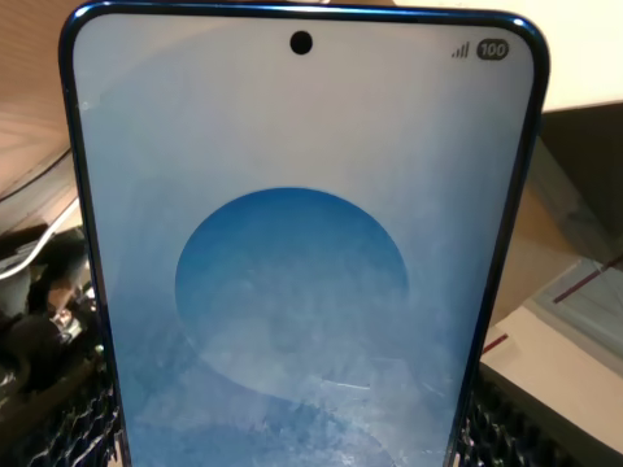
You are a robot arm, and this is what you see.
Input: Under 30 cm from the camera, the spot at (557,87)?
a) Yes
b) No
Output: b
Input: Identify the one closer to the camera: the spot at (286,218) or the spot at (24,125).
a) the spot at (24,125)
b) the spot at (286,218)
Output: b
Input: Report the depth value at the spot at (74,345).
a) 44.6 cm
b) 91.8 cm
c) 64.0 cm
Output: a
Input: depth of the spot at (461,160)
a) 7.2 cm
b) 3.5 cm
c) 1.7 cm
d) 0.9 cm
Output: a
Input: From the spot at (397,84), how far is the spot at (74,345)?
a) 23.4 cm
b) 102.4 cm
c) 48.9 cm
d) 214.1 cm
Output: c
Input: Give me the range from the camera to the spot at (397,84).
a) 13.0 cm
b) 6.8 cm
c) 24.8 cm
d) 47.4 cm
Output: b
Input: depth from camera for the spot at (364,29)
a) 13.3 cm
b) 6.5 cm
Output: b
Input: Find the real distance, not the image one, between the spot at (364,29) and the spot at (461,160).
a) 9.4 cm
b) 5.0 cm
c) 17.7 cm
d) 2.7 cm
Output: d
